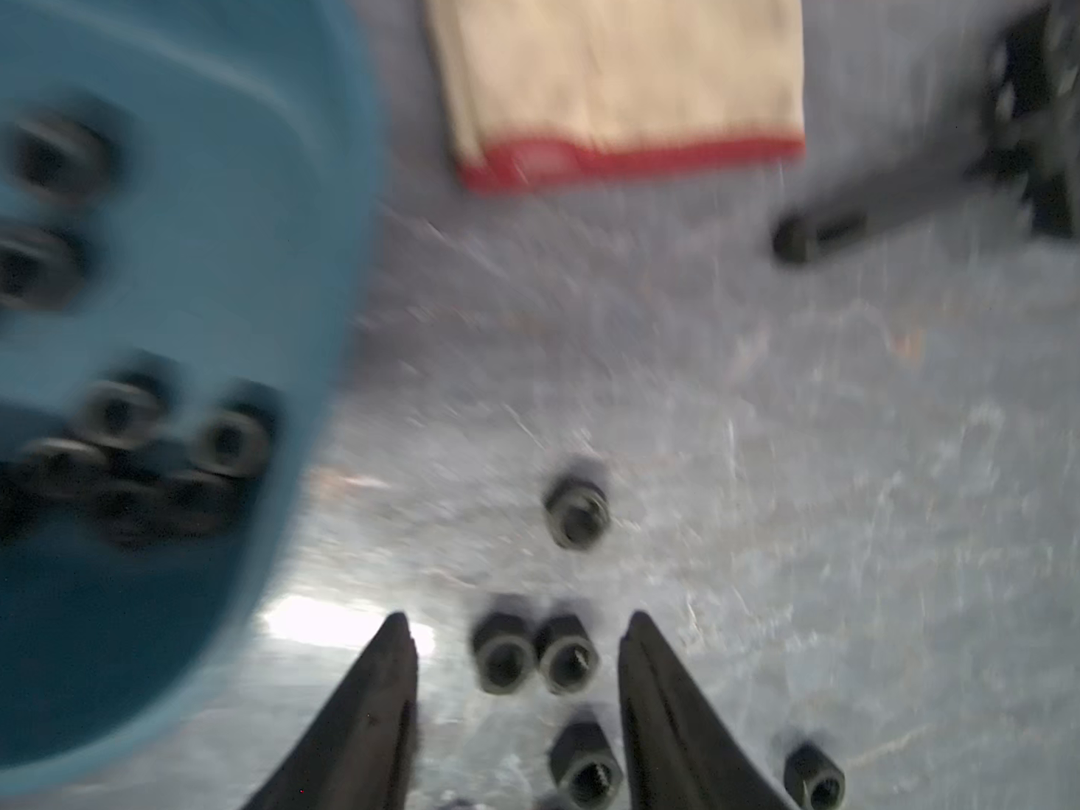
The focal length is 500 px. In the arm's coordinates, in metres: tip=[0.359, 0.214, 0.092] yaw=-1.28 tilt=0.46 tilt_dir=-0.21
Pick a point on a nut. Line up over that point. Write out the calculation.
Nut: at (812, 775)
Spot straight below the gripper: (462, 511)
Offset right in the picture ≈ 0.145 m
Offset up in the picture ≈ -0.112 m
Picture right, in the arm's axes = (cos(yaw), sin(yaw)) = (cos(-1.28), sin(-1.28)) = (0.287, -0.958)
Picture up, in the arm's axes = (-sin(yaw), cos(yaw)) = (0.958, 0.287)
Move = offset right × picture right + offset up × picture up = 0.145 × (0.287, -0.958) + (-0.112) × (0.958, 0.287) = (-0.066, -0.171) m
New position = tip + move = (0.359, 0.214) + (-0.066, -0.171) = (0.293, 0.043) m
Length of the move = √((-0.066)² + (-0.171)²) = 0.183 m
Lined up to begin with (within 0.02 m)? 0.183 ≥ 0.02, so no
